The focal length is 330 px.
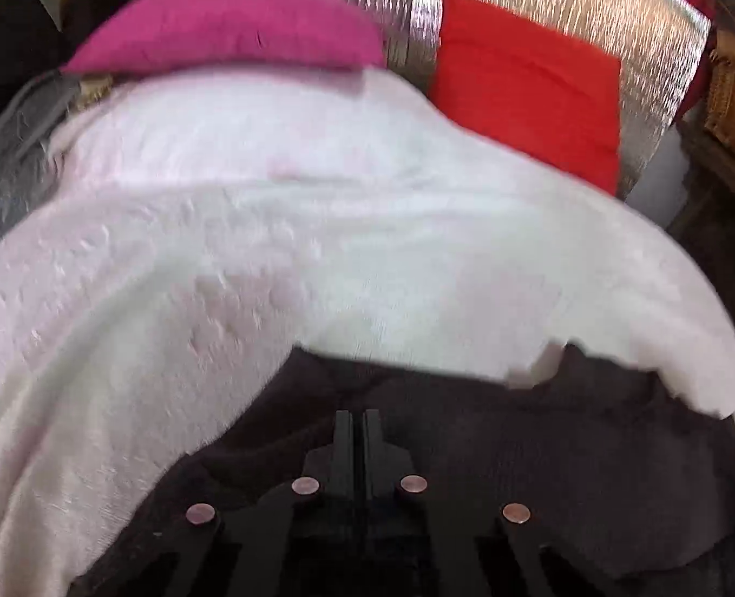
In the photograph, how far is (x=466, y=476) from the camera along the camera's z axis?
0.12 meters

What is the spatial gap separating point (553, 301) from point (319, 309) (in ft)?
0.56

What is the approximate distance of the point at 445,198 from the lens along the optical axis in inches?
11.34

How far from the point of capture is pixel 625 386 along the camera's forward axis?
165 millimetres

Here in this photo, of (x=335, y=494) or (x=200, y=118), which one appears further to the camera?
(x=200, y=118)

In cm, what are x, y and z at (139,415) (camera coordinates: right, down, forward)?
(-10.9, 5.3, 12.5)

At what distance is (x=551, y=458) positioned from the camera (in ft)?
0.41

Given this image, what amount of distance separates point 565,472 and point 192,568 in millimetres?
155

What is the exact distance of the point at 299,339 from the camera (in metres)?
0.17

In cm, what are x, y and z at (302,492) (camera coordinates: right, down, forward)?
(-1.6, 4.8, 7.2)

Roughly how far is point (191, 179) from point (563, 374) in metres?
0.36

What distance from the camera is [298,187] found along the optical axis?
10.75 inches

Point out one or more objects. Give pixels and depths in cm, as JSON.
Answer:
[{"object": "white bedspread", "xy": [297, 244], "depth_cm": 21.8}]

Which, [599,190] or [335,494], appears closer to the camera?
[335,494]

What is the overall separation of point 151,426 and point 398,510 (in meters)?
0.12

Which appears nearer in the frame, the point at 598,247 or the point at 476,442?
the point at 476,442

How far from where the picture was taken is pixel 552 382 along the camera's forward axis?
0.16 m

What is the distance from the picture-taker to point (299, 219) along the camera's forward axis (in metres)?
0.24
